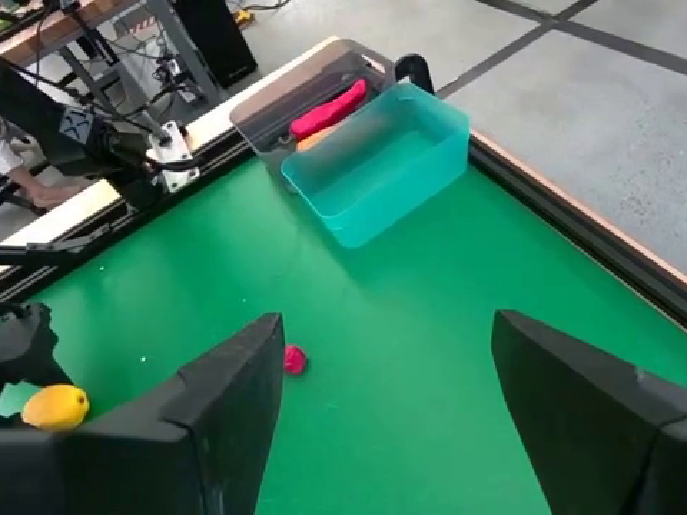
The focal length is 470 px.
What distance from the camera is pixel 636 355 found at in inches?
14.30

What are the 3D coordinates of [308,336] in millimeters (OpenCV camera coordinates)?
(-36, 80, 470)

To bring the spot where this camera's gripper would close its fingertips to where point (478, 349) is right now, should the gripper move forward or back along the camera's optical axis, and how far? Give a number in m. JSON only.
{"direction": "forward", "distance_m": 0.297}

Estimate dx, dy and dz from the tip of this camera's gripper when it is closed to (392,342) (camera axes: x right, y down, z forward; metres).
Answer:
(0.037, 0.061, 0.326)

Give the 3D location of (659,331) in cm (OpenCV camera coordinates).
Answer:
(24.7, 5.8, 36.8)

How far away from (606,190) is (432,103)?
4.028 feet

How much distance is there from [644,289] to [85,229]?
28.18 inches

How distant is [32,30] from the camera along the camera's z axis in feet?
5.309

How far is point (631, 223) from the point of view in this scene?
4.635ft

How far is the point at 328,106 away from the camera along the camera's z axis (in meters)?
0.639

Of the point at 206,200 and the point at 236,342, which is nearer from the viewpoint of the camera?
the point at 236,342

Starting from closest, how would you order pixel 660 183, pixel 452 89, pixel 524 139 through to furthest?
pixel 660 183 → pixel 524 139 → pixel 452 89

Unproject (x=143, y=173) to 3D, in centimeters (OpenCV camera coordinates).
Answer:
(-28.2, -11.8, 65.1)

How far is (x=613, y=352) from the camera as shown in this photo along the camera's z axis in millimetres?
370

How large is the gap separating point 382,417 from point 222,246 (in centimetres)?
31.1

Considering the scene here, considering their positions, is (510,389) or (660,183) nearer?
(510,389)

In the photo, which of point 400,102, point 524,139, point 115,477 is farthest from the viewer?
point 524,139

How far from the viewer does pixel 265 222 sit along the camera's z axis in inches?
23.41

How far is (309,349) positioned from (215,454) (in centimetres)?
39.9

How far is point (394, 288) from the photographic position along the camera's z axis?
47.2cm

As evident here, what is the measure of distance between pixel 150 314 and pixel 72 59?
2781mm

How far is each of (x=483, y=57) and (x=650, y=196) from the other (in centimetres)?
104.4

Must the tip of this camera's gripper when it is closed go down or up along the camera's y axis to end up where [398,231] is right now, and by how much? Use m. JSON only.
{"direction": "up", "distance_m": 0.047}

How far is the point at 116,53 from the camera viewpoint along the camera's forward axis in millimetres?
2690

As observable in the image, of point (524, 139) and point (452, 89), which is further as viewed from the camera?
point (452, 89)

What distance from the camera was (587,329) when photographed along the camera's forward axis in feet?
1.267

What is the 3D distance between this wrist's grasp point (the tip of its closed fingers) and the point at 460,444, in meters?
0.297
